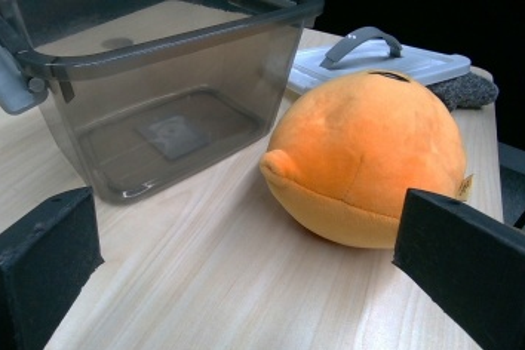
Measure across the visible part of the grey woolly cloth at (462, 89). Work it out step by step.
Actual size: about 3.8 cm
Edges: (459, 77), (468, 107)
Size in pixels = sqrt((468 - 459)^2 + (107 - 77)^2) = 31 px
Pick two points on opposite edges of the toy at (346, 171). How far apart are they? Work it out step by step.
Actual size: about 12.3 cm
Edges: (293, 214), (438, 99)
Size in pixels = sqrt((438 - 293)^2 + (214 - 99)^2) = 185 px
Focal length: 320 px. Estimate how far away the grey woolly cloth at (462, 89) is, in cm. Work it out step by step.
Distance from the camera = focal length * actual size / size in pixels = 320 * 3.8 / 31 = 39.2 cm
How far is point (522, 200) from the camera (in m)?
1.201
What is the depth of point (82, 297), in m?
0.206
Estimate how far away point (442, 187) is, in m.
0.185
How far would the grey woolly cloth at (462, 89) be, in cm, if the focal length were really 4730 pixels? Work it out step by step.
Distance from the camera = focal length * actual size / size in pixels = 4730 * 3.8 / 31 = 579.8 cm
